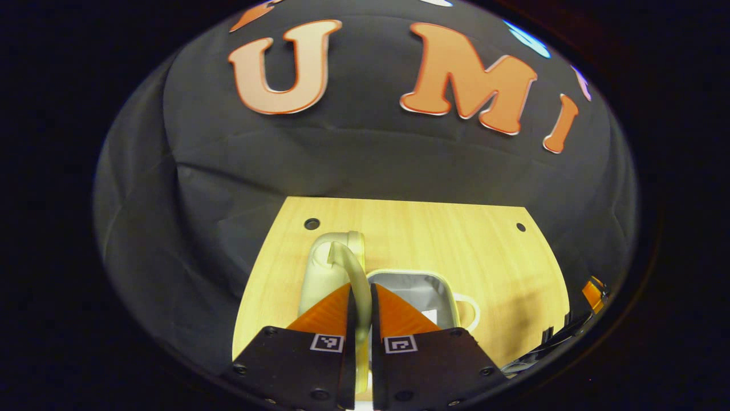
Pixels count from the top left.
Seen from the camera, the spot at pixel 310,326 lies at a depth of 80 mm.
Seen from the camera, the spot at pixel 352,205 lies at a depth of 685 mm.
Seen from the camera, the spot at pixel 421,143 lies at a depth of 466 mm.
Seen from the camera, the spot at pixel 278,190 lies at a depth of 666 mm.
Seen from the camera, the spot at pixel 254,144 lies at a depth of 487 mm.
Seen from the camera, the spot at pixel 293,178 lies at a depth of 617 mm.
